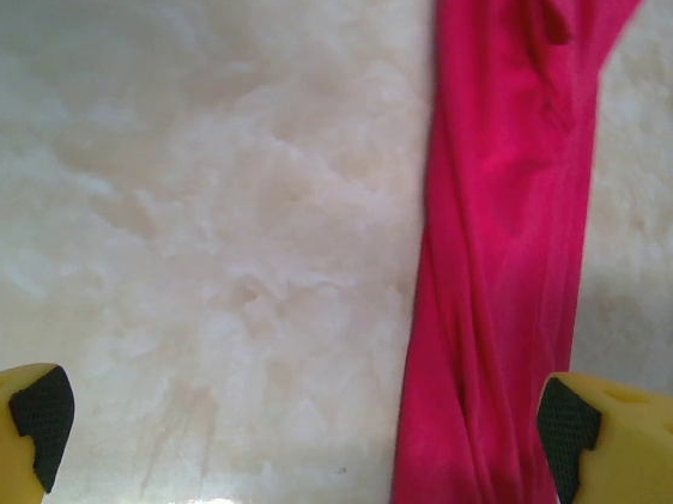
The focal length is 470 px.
The straight-line distance between the gripper tips and the pink t-shirt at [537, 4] is 293 mm.
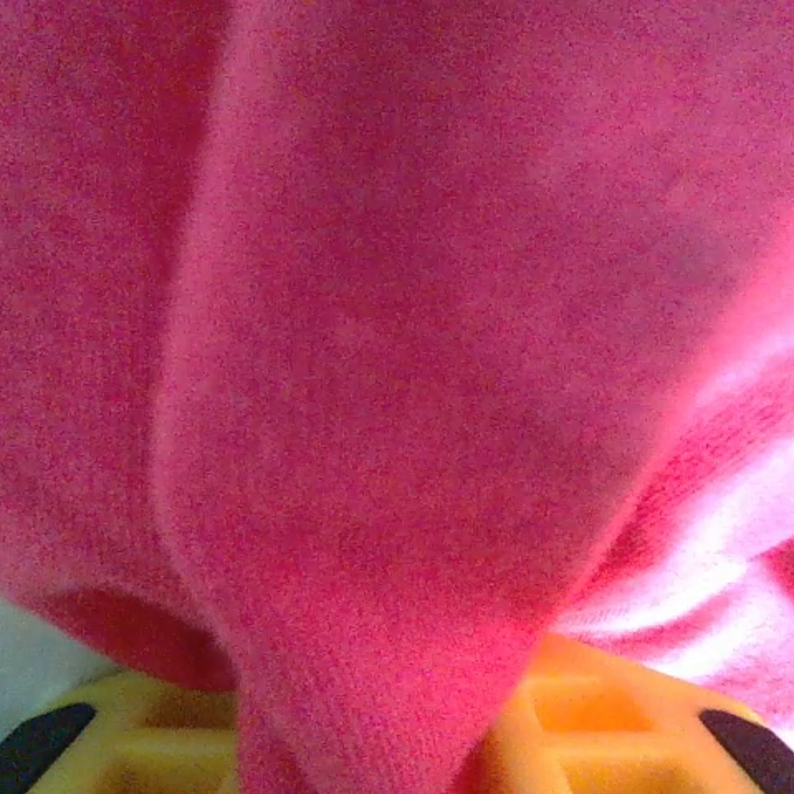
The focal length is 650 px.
The straight-line distance between the gripper tips and the pink t-shirt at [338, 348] is 53 mm.
